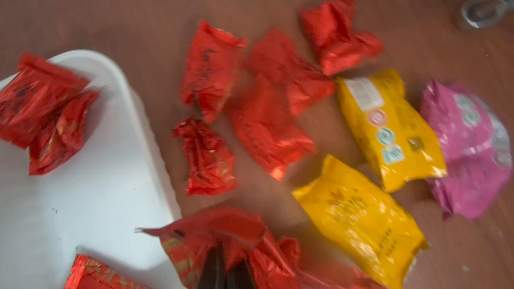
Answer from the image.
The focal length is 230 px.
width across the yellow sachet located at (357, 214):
0.06 m
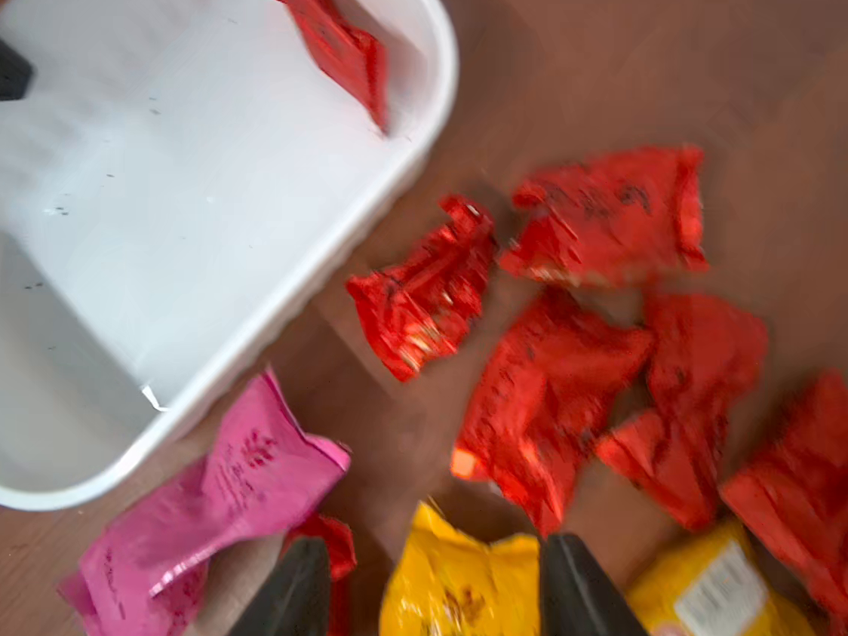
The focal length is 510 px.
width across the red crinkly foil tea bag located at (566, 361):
0.06 m
